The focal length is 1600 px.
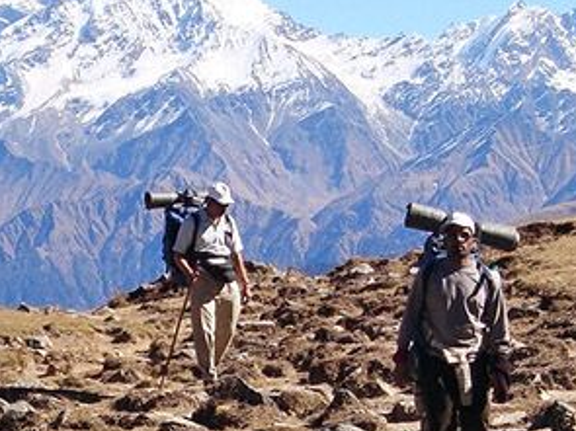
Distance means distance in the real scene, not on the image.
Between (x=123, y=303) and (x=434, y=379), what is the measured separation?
2834 cm

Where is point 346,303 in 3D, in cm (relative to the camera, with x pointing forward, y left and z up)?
(3973, -143, -216)

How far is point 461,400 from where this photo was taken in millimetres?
17867

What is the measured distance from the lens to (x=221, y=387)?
82.3 ft

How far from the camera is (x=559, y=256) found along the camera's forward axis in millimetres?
44443

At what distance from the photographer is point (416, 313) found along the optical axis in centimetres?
1816

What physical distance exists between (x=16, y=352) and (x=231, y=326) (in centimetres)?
605

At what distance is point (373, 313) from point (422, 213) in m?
18.4

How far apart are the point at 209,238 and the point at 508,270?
19127mm

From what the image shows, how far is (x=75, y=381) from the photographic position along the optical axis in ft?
92.1

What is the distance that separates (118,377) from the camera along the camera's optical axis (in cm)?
2841

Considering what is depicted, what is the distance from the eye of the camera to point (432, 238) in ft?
60.8

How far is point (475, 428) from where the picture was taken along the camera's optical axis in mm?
17963

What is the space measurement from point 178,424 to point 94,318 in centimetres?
1800

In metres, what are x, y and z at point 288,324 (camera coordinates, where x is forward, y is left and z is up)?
(36.77, 0.01, -2.49)

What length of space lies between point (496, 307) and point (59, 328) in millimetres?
19200

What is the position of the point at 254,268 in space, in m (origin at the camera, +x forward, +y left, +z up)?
(50.28, 1.05, -1.64)

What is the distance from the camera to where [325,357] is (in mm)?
29605
